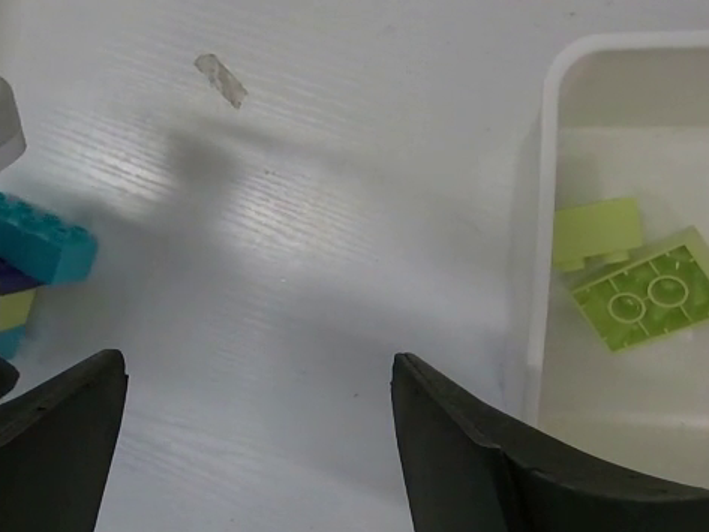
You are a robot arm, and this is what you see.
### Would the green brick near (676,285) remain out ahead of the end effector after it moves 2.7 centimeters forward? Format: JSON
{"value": true}

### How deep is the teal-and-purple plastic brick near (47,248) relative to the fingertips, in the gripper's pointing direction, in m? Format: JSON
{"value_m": 0.102}

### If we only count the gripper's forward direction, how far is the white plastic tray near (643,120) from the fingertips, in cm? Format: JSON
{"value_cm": 12.1}

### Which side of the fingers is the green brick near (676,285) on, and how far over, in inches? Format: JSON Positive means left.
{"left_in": -6.2}

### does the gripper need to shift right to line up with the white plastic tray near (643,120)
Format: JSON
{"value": true}

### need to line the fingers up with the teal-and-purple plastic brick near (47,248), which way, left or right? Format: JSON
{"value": "left"}

